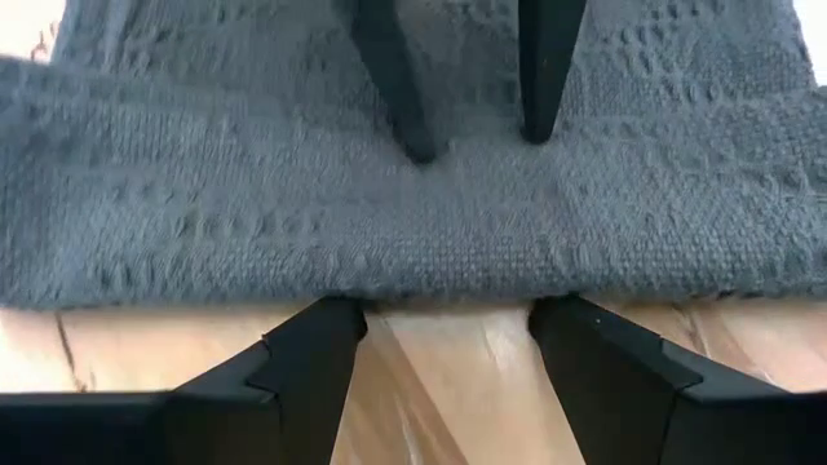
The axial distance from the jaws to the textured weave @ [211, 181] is 22 millimeters.
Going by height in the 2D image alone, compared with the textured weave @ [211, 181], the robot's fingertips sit lower.
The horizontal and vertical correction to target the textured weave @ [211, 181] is 69 millimeters to the left and 28 millimeters up.
